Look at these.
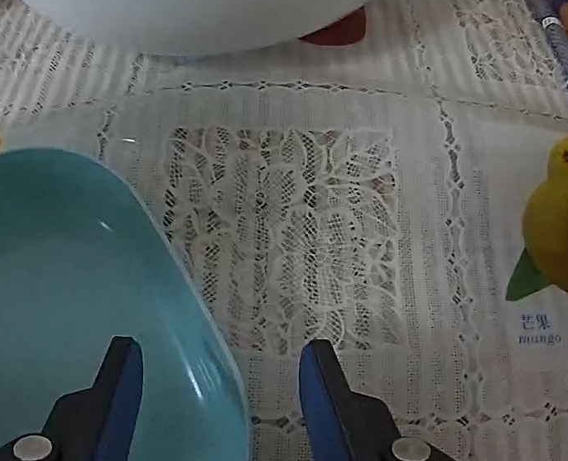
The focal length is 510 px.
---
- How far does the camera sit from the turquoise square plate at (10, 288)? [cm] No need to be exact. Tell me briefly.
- The depth is 15cm.
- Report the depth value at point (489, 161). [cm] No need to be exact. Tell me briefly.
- Depth: 18cm.
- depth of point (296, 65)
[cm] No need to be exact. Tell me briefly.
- It's roughly 20cm from the lens.
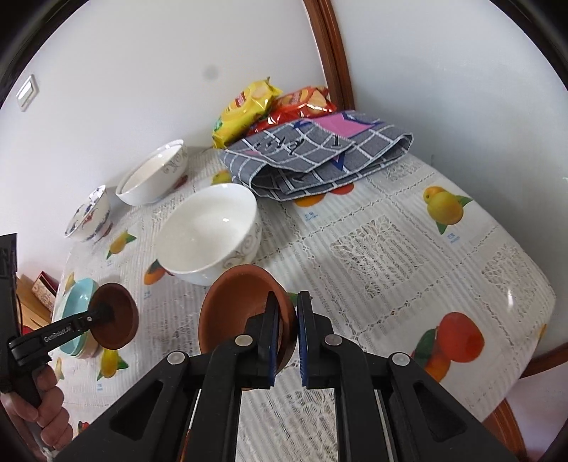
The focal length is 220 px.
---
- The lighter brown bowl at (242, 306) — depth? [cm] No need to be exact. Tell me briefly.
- The camera is 13cm from the lighter brown bowl at (242, 306).
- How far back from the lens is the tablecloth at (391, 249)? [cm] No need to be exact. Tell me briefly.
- That's 21cm.
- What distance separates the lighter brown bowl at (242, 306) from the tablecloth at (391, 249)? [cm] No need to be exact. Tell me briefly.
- My estimate is 16cm.
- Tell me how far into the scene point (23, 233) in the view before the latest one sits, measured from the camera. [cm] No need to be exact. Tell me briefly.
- Its depth is about 15cm.
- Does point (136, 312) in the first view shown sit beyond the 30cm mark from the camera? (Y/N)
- N.
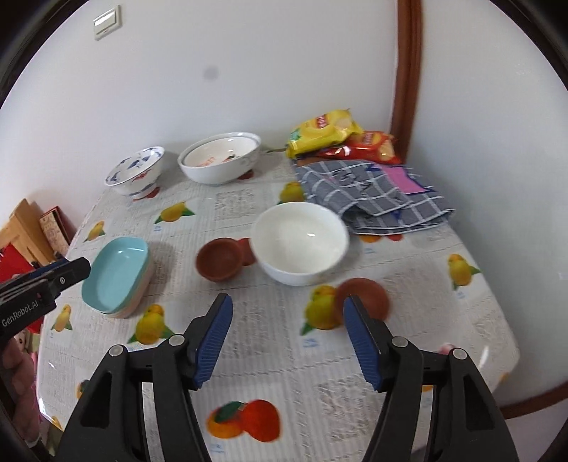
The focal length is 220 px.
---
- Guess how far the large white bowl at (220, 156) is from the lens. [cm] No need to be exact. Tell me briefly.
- I'd say 52cm.
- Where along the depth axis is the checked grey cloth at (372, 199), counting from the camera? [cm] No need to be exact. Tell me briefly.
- I'd estimate 37cm.
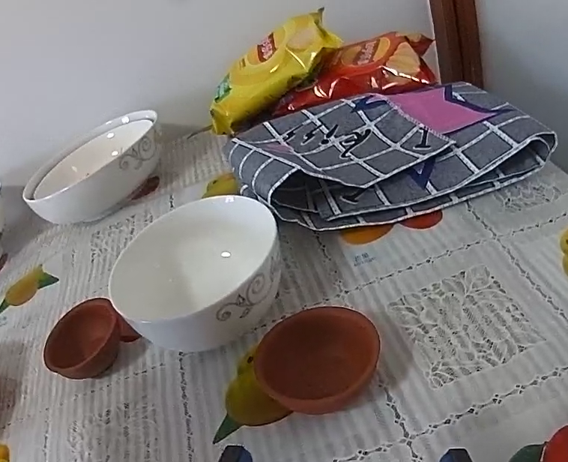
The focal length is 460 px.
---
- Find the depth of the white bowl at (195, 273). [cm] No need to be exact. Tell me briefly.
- 35cm or so.
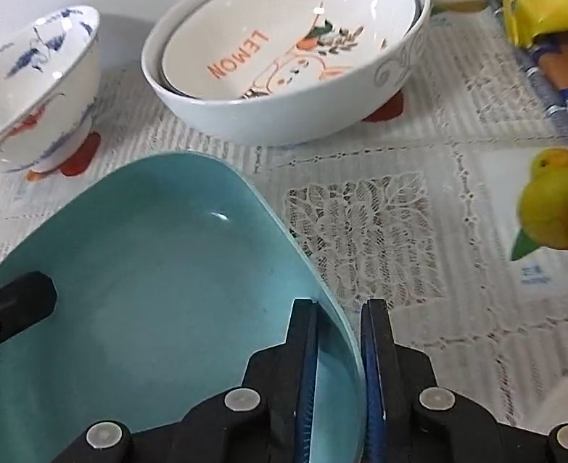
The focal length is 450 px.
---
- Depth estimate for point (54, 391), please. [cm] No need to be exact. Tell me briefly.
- It's roughly 16cm from the lens.
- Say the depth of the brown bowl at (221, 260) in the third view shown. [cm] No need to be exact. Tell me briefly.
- Close to 31cm.
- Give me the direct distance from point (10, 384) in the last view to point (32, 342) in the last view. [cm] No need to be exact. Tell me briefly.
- They're about 2cm apart.
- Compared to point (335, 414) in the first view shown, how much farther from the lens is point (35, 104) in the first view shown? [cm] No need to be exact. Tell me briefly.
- by 10cm
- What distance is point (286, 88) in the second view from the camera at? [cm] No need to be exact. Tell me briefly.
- It's 50cm away.
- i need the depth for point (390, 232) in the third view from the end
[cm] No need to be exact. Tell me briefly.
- Somewhere near 34cm.
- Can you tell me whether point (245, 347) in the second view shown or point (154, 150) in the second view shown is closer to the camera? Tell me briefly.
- point (245, 347) in the second view shown
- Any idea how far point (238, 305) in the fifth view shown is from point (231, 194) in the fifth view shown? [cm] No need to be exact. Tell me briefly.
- It's about 4cm.
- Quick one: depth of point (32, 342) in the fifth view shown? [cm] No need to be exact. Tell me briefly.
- Roughly 16cm from the viewpoint.
